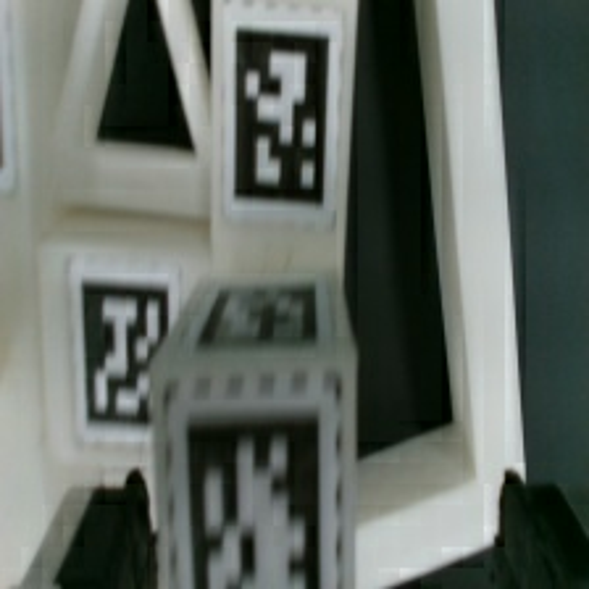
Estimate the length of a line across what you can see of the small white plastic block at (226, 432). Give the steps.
Actual span ≈ 2.9 cm
Edges: (156, 432), (353, 432)
Apparent span = 353 − 156 = 197 px
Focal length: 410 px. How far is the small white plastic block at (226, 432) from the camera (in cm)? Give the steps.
Distance from the camera = focal length × actual span / apparent span = 410 × 2.9 / 197 = 6.0 cm
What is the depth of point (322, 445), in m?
0.062
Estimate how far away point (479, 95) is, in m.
0.153
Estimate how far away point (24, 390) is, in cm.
9.8
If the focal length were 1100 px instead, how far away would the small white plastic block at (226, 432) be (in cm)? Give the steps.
Distance from the camera = focal length × actual span / apparent span = 1100 × 2.9 / 197 = 16.2 cm
